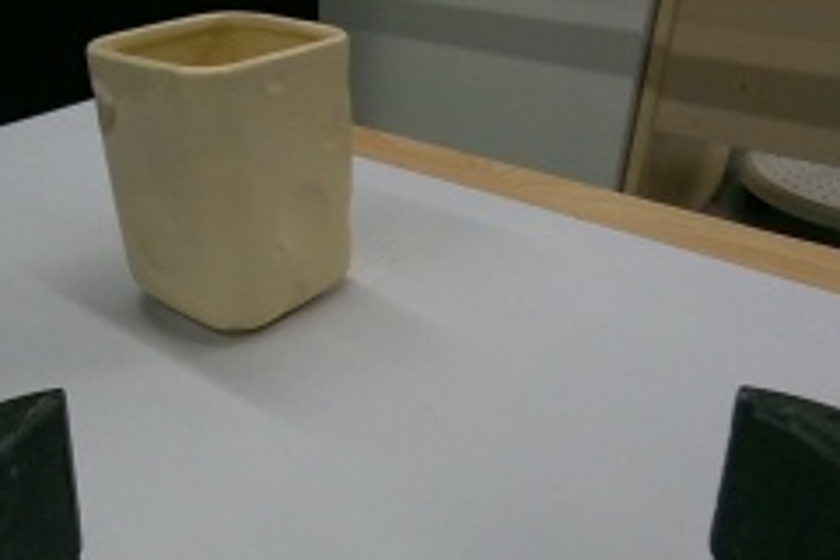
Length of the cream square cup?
13.8 centimeters
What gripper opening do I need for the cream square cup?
9.8 centimeters
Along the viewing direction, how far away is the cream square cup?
25.4 centimeters
